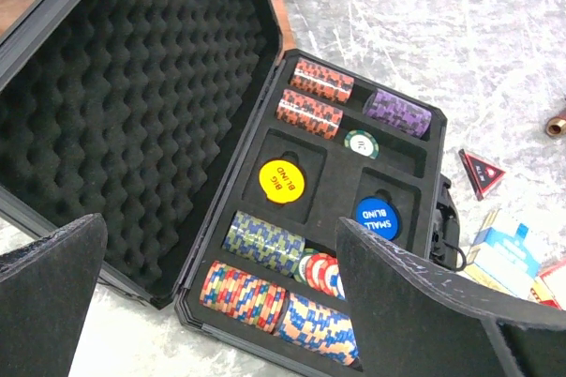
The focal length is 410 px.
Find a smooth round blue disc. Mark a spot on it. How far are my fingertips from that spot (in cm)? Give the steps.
Where the fingertips would meet: at (218, 226), depth ≈ 14.9 cm
Smooth round blue disc: at (375, 213), depth ≈ 42.1 cm
Forward = object depth − fingertip depth = 42.1 − 14.9 = 27.2 cm
Right of the fingertips ≈ 15.2 cm
Down from the fingertips ≈ 1.8 cm
Distance = √(forward² + right² + down²) = √(27.2² + 15.2² + 1.8²) = 31.2 cm
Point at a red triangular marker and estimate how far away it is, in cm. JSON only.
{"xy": [485, 173], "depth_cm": 50.9}
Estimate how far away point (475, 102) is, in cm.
57.1
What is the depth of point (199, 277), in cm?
34.1
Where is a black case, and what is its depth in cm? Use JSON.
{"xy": [108, 119], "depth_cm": 28.9}
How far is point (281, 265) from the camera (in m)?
0.354
